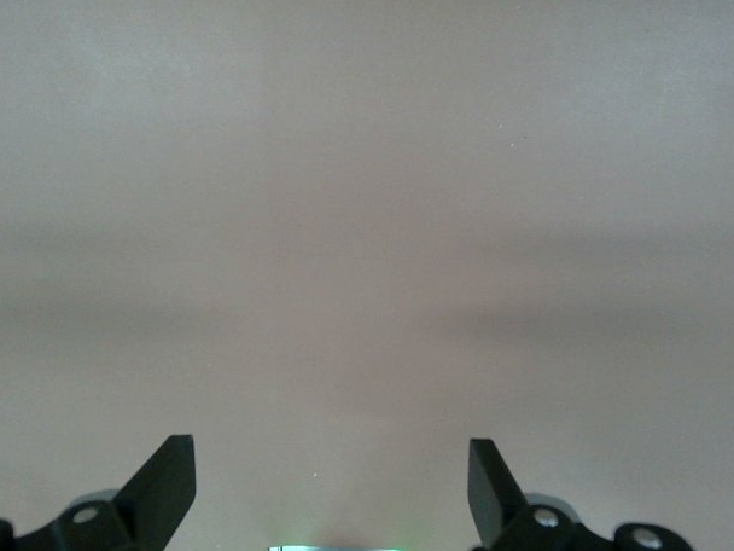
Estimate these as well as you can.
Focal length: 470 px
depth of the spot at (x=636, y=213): 51.4 centimeters
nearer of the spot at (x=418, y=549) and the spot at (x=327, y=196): the spot at (x=327, y=196)
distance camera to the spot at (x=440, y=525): 64.3 centimeters
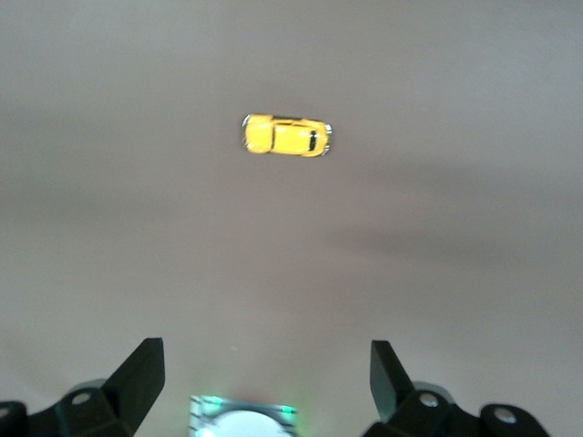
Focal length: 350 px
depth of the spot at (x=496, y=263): 53.4 centimeters
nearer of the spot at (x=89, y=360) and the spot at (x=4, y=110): the spot at (x=4, y=110)
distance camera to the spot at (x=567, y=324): 57.4 centimeters
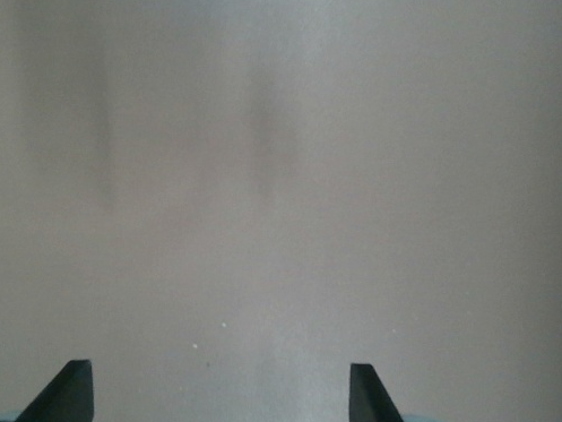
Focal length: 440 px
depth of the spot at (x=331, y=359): 29.0 centimeters
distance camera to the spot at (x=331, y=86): 26.9 centimeters
